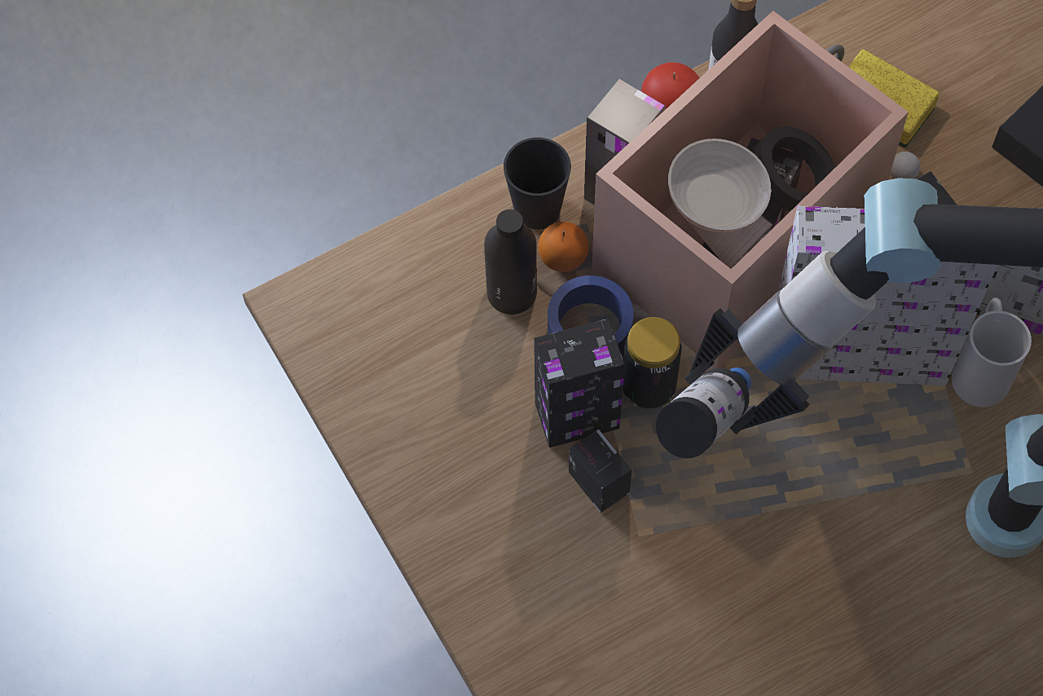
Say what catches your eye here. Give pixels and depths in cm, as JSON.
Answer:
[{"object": "bottle", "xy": [511, 264], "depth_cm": 228.8}, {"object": "jar", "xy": [651, 363], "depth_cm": 223.5}]

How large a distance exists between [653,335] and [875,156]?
32.6 centimetres

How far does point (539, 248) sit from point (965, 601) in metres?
0.641

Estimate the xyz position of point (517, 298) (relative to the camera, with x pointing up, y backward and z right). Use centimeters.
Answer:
(5.8, -236.4, -0.4)

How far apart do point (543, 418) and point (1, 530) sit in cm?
134.1

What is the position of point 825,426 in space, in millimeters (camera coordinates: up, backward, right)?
(-91, -2332, 353)

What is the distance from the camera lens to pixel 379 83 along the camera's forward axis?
366.4 cm

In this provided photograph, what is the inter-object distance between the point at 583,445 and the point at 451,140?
145.8 centimetres

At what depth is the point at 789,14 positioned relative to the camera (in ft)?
12.206

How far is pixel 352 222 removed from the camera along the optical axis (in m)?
3.539

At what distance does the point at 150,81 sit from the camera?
12.048 feet

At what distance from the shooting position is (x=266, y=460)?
334.4cm

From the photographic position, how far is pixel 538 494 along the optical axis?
2299 millimetres

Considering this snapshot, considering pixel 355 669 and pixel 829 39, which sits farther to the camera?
pixel 355 669

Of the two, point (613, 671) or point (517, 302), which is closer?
point (613, 671)

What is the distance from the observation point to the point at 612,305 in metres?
2.384

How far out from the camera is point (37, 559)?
10.739 feet
